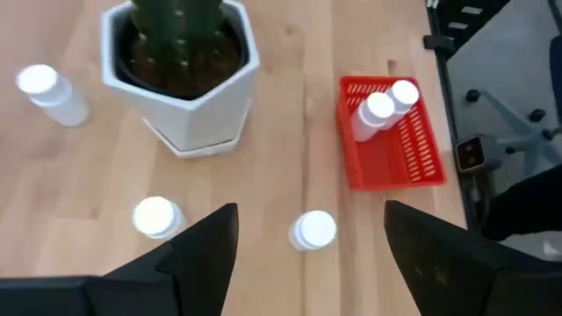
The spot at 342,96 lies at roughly 36.3 centimetres from the camera.
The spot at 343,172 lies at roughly 38.5 centimetres from the camera.
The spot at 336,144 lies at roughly 39.9 centimetres from the camera.
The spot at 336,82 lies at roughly 43.6 centimetres from the camera.
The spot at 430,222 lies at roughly 8.3 centimetres from the camera.
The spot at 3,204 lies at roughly 30.6 centimetres from the camera.
